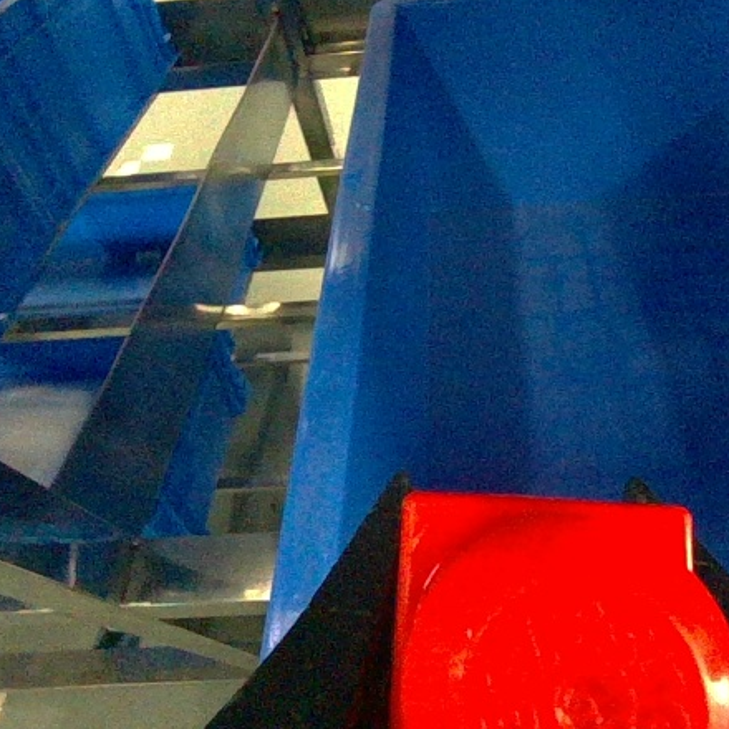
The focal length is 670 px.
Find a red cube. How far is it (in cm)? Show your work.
Pixel: (559, 620)
Edge pixels: (396, 610), (721, 610)
Apparent span = 721 - 396 = 325 px
True span ≈ 3.1 cm
Depth = focal length * true span / apparent span = 670 * 3.1 / 325 = 6.4 cm
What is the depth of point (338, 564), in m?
0.07
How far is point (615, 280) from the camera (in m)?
0.49
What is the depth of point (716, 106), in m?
0.50
